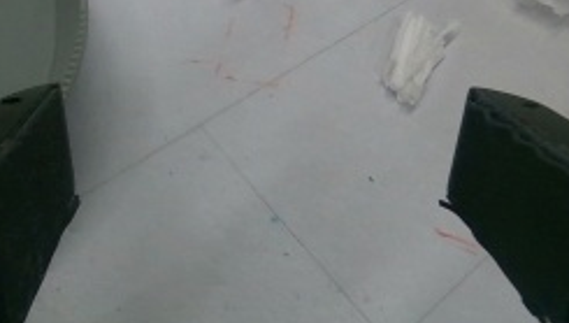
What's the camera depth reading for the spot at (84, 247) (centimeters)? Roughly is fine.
15

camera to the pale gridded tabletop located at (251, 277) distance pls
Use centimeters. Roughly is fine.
15

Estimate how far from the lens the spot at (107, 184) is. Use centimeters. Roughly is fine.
16

